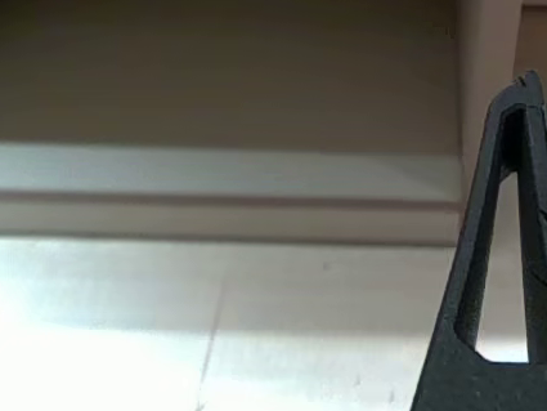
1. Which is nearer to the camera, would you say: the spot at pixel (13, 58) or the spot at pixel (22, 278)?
the spot at pixel (22, 278)
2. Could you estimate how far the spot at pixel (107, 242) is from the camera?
39.4 inches
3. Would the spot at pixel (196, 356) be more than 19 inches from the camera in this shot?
yep
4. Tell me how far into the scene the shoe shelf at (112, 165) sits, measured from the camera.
38.8 inches
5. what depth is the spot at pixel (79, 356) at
35.4 inches
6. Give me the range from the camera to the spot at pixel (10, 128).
40.9 inches
